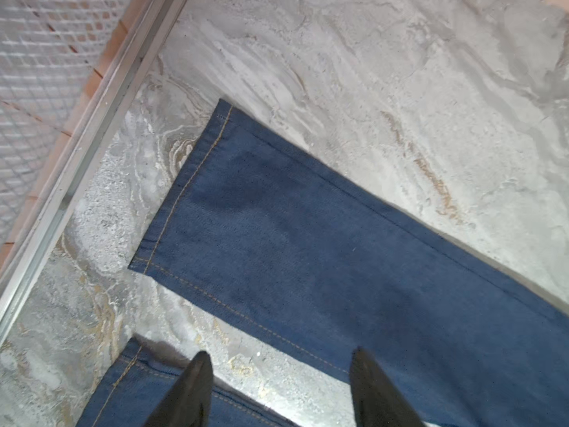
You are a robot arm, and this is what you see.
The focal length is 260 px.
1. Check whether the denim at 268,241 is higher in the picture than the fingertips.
Yes.
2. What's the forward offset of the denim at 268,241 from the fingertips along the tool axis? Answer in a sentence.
For the fingertips to be even with the denim at 268,241, the arm must advance 14.4 centimeters.
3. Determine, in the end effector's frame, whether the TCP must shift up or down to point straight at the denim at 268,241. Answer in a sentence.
In the tool frame, the vertical direction toward the denim at 268,241 is down.
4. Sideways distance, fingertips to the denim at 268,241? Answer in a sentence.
The side offset from the fingertips to the denim at 268,241 works out to 0.8 centimeters left.
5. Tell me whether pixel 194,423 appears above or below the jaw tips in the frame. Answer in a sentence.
Pixel 194,423 appears below the jaw tips in the frame.
